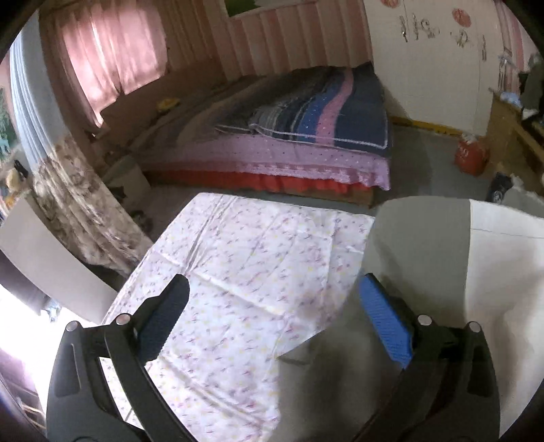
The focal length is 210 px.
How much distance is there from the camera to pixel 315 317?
0.141 metres

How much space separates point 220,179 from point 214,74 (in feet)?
7.087

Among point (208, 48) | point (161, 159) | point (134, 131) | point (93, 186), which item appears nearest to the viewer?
point (93, 186)

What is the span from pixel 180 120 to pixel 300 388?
1.787m

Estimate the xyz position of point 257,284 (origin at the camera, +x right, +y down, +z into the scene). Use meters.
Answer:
(-0.013, 0.057, 0.173)

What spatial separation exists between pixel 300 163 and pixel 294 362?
38.68 inches

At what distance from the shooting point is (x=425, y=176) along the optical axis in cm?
120.1

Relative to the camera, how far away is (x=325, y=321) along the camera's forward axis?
13.7cm

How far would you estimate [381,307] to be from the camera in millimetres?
80

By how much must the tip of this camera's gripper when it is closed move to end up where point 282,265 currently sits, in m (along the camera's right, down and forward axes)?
(0.009, 0.007, 0.050)

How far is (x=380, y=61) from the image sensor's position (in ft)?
4.550

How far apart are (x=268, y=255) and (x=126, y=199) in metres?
1.954

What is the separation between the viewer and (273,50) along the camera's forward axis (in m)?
2.143

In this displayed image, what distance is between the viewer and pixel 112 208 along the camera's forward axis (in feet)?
2.662

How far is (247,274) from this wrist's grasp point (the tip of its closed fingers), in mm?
58

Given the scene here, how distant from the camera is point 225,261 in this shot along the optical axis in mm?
198

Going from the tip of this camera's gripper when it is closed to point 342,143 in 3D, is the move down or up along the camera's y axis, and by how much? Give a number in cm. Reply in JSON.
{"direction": "up", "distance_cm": 35.3}

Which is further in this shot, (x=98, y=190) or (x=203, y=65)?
(x=203, y=65)

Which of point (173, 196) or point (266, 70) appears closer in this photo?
point (173, 196)

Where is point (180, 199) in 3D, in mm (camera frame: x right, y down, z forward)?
(-739, -153, 1579)

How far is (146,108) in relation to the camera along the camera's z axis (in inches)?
69.15

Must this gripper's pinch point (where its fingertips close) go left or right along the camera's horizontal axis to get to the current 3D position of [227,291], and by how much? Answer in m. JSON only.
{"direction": "left", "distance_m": 0.039}

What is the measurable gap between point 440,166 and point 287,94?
1.302 meters

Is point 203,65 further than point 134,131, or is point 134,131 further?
point 203,65

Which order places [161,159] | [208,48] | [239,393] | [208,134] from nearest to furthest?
[239,393]
[208,134]
[161,159]
[208,48]

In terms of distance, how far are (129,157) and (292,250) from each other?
200.0 cm

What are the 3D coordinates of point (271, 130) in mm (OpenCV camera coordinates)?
(-4, -424, 954)
